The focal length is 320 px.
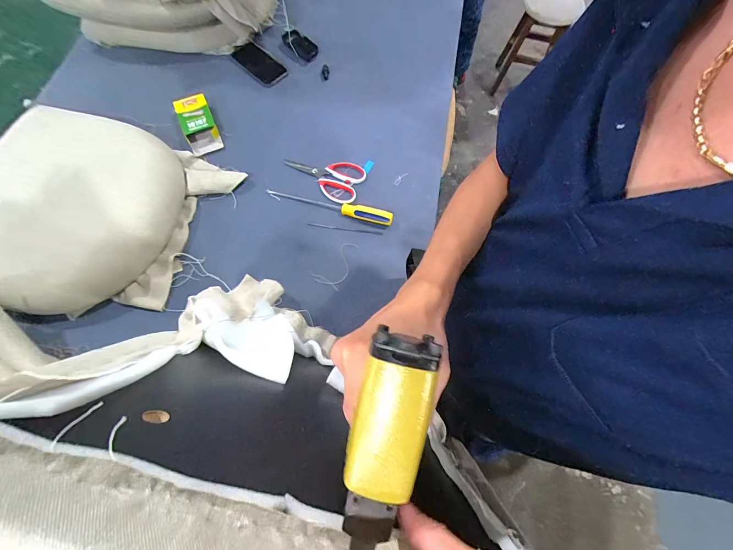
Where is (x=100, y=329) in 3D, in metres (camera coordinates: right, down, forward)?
(-0.527, 0.108, 0.634)

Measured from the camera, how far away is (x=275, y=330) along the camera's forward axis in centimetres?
53.3

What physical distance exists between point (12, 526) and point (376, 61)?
1.396 m

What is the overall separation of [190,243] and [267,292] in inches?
9.74

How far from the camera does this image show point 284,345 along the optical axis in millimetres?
532

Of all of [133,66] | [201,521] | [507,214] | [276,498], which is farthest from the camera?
[133,66]

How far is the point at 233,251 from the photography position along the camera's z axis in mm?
690

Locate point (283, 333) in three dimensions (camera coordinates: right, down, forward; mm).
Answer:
(-140, 97, 537)

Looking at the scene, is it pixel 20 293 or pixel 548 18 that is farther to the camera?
pixel 548 18

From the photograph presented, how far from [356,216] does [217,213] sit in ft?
1.038

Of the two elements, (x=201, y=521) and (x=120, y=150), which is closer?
(x=201, y=521)

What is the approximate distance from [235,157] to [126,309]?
42.9 centimetres

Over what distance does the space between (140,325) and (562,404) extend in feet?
2.335

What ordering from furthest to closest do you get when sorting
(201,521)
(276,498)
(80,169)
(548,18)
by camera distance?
1. (548,18)
2. (80,169)
3. (276,498)
4. (201,521)

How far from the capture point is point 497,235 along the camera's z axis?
0.322 meters

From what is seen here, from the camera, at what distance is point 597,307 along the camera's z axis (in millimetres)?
193

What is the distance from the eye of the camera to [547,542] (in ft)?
3.879

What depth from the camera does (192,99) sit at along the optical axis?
80.5cm

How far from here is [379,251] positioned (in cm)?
69.2

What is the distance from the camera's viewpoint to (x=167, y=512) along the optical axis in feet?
0.618

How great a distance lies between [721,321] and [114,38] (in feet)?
4.724

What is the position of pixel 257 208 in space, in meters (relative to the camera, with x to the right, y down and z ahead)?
(-0.248, -0.151, 0.730)
